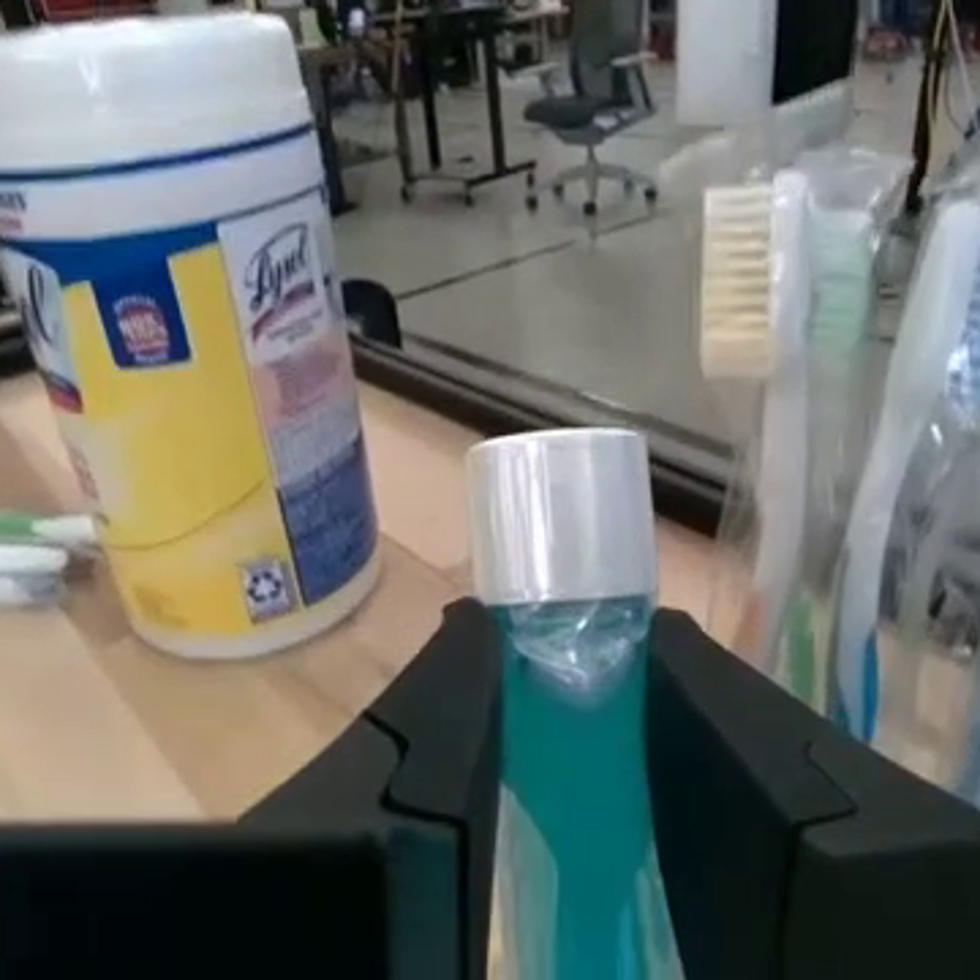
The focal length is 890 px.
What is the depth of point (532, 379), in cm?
279.1
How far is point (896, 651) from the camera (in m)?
0.139
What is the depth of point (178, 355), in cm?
27.3
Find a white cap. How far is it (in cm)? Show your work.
Position in the image: (559, 499)
Endpoints: (469, 522), (651, 510)
Apparent span = √((651 - 469)² + (522 - 510)²) = 182 px
True span ≈ 2.1 cm
Depth = focal length · true span / apparent span = 890 · 2.1 / 182 = 10.3 cm
